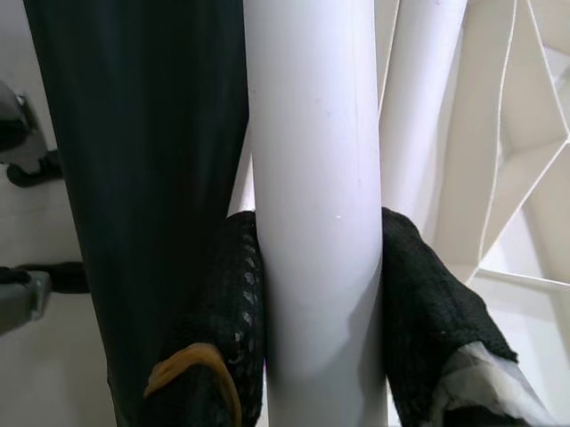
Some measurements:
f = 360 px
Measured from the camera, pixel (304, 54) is 3 inches away.
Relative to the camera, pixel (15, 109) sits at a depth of 20 inches.
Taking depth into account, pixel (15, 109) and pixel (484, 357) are 25 inches apart.
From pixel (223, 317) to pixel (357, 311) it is 1 inch.
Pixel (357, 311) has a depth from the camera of 3 inches.
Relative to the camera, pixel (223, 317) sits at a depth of 2 inches.
